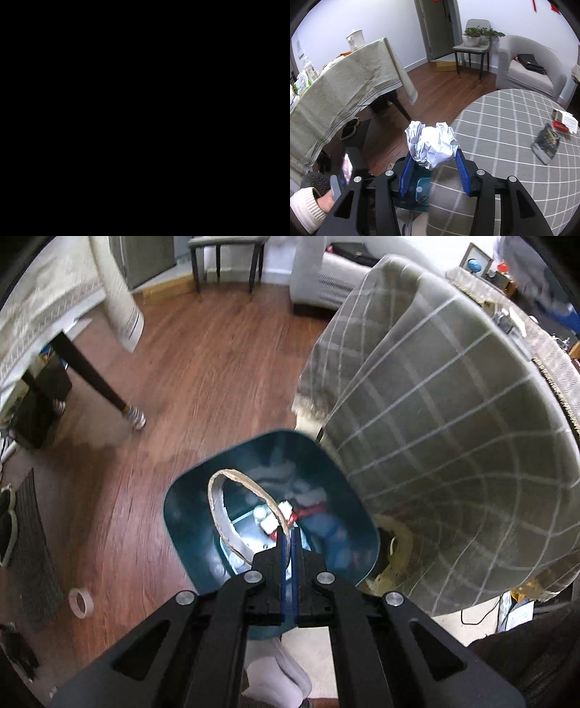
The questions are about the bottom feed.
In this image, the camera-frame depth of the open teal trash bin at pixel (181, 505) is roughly 11 inches.
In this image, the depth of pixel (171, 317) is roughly 33 inches.
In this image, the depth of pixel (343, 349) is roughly 9 inches.
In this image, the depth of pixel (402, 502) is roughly 8 inches.
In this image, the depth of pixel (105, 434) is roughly 21 inches.
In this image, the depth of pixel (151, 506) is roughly 20 inches.
